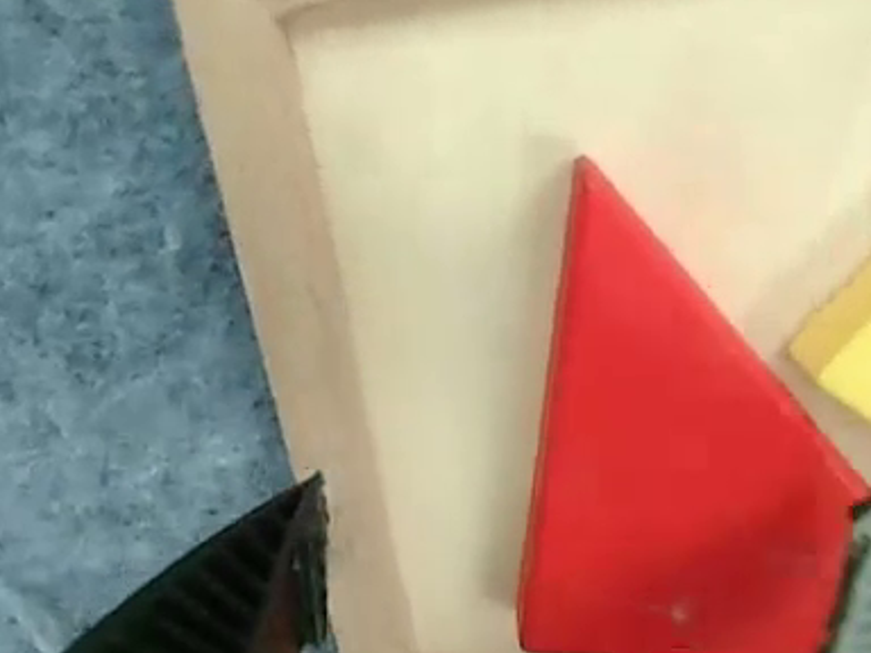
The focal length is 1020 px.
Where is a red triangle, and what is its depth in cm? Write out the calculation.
Position in the image: (654, 461)
Opposite edges: (544, 404), (829, 442)
Apparent span = sqrt((829 - 544)**2 + (442 - 404)**2) = 288 px
Actual span ~ 3.5 cm
Depth = focal length * actual span / apparent span = 1020 * 3.5 / 288 = 12.4 cm
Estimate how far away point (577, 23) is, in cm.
11.1
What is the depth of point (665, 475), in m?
0.13
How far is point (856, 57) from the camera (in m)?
0.11
